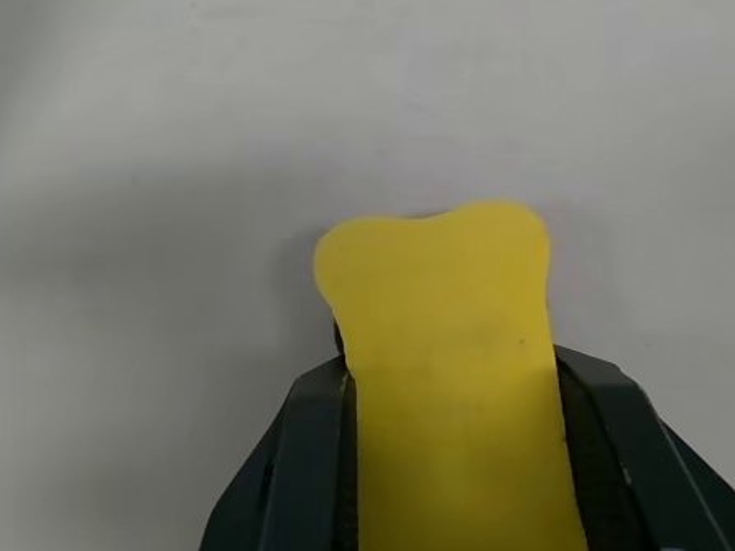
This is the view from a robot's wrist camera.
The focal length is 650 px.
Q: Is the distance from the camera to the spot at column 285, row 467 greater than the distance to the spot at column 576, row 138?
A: No
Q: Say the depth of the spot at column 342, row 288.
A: About 9 centimetres
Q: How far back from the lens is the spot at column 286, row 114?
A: About 14 centimetres
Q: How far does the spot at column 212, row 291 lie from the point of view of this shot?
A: About 12 centimetres
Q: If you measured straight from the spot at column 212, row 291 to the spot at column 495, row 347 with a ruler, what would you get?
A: About 6 centimetres
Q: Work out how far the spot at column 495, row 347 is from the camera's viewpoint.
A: About 9 centimetres
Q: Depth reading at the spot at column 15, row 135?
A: About 14 centimetres
